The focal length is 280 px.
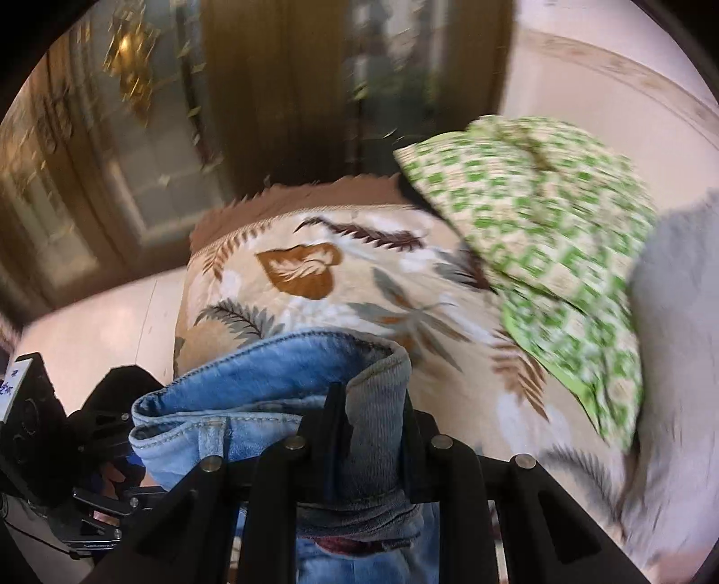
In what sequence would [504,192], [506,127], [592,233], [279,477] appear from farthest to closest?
[506,127], [504,192], [592,233], [279,477]

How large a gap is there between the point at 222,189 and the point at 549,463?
45.23 inches

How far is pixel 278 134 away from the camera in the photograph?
0.732m

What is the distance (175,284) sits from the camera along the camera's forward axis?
0.978m

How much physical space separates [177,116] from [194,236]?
51.1cm

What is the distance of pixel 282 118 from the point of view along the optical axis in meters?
0.686

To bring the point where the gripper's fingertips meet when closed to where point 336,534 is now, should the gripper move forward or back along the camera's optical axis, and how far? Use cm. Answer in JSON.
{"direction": "back", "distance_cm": 5.3}

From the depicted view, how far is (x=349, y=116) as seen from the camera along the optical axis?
0.739 metres

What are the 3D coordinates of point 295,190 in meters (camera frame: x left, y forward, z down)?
(0.145, 0.534, -0.267)

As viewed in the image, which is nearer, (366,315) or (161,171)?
(366,315)

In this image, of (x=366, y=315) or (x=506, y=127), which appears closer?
(x=366, y=315)

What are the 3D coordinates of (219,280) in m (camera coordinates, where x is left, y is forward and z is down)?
(0.234, 0.403, -0.057)

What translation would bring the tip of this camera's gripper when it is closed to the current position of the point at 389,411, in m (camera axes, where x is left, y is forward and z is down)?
(-0.007, -0.043, -0.005)

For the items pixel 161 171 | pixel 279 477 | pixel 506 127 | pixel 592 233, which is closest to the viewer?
pixel 279 477

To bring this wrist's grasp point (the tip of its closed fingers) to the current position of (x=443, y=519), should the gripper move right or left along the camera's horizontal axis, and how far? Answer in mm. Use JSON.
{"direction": "right", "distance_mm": 17}

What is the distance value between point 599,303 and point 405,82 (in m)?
0.852

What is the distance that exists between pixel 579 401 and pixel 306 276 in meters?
0.446

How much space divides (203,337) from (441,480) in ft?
1.240

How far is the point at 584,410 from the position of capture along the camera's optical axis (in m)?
0.298

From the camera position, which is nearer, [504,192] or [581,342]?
[581,342]

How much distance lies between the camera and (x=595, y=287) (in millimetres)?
285

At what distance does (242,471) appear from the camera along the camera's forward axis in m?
0.068

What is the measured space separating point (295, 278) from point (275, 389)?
0.857 ft

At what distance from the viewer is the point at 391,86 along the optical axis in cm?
66.3

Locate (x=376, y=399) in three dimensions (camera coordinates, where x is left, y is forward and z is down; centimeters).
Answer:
(-0.4, 8.8, 2.8)

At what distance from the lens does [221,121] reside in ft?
2.048

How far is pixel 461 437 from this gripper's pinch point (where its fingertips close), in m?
0.219
